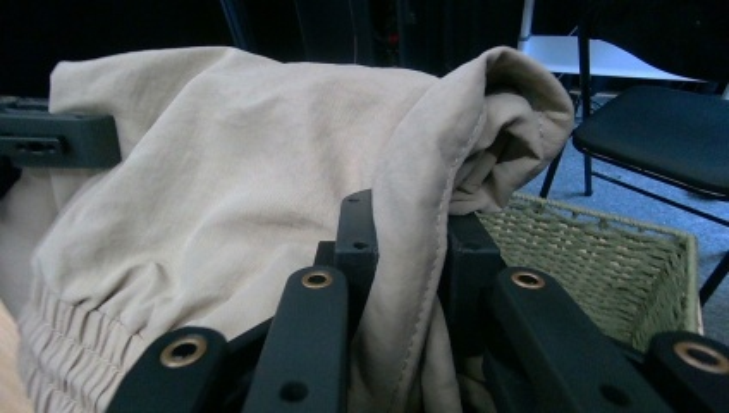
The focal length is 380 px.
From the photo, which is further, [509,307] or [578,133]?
[578,133]

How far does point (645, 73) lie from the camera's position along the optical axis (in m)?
1.466

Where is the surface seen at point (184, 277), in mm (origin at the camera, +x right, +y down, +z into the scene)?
(-59, 24, 123)

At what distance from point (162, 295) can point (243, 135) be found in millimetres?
69

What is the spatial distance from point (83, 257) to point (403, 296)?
4.94 inches

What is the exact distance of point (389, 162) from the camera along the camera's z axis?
8.6cm

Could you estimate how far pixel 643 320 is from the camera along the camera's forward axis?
0.315 metres

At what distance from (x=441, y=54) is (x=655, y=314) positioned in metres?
1.987

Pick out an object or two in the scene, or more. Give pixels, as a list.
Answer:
- gathered elastic band (76, 345)

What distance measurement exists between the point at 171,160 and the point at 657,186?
1.633m

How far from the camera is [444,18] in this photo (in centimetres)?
188.3

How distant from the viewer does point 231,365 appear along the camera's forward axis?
0.060 m

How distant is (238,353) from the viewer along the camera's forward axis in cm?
6.2

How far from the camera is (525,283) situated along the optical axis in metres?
0.070

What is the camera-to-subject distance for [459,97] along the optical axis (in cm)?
7.6

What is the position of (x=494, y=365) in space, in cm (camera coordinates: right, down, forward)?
(2.4, 2.9, 6.9)

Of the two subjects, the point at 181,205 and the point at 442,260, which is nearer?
the point at 442,260

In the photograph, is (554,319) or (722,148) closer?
(554,319)
